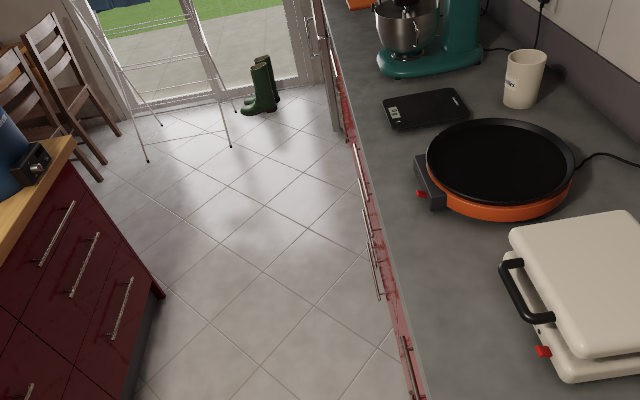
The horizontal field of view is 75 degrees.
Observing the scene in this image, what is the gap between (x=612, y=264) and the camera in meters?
0.617

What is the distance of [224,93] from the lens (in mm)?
3389

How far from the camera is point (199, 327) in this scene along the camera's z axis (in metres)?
1.862

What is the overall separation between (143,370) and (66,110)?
1.848m

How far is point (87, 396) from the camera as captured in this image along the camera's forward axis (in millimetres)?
1346

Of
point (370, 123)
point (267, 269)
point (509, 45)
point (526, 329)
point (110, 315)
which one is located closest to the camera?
point (526, 329)

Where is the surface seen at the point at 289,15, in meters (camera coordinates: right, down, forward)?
(-0.223, -1.346, 3.022)

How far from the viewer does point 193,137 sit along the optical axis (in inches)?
121.30

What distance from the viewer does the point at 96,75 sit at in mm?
3181

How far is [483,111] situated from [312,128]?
184.5 cm

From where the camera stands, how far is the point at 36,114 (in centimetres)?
273.1

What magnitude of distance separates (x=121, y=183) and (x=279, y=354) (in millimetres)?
1765

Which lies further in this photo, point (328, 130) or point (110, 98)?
point (110, 98)

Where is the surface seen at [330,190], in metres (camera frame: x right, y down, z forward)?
(0.061, -0.055, 2.398)

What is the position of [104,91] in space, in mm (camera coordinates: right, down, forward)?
(-1703, -857, 3272)

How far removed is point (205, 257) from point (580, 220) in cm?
182.8

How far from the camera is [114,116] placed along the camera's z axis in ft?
11.195

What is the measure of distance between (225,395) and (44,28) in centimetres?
242.1

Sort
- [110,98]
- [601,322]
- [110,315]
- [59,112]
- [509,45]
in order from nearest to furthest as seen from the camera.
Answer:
[601,322] < [509,45] < [110,315] < [59,112] < [110,98]

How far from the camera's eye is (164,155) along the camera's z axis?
116.66 inches

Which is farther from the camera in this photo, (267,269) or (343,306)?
(267,269)

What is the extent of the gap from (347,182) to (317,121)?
0.731 meters

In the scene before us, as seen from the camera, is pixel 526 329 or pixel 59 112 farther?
pixel 59 112
